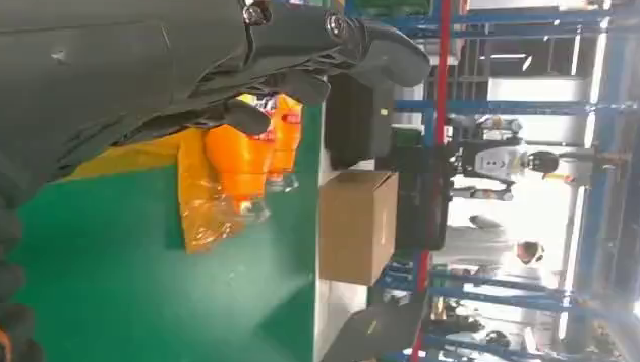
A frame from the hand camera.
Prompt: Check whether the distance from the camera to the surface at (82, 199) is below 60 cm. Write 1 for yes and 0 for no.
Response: 1

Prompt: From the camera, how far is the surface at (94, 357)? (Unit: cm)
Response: 37.8 cm

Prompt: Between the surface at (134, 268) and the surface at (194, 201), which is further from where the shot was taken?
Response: the surface at (194, 201)

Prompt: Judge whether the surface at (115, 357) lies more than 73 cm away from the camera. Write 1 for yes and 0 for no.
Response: 0

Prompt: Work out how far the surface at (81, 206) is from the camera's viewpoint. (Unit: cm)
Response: 36.4 cm

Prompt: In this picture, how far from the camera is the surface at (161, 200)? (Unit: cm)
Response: 46.2 cm

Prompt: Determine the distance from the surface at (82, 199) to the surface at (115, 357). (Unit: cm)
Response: 15.5 cm

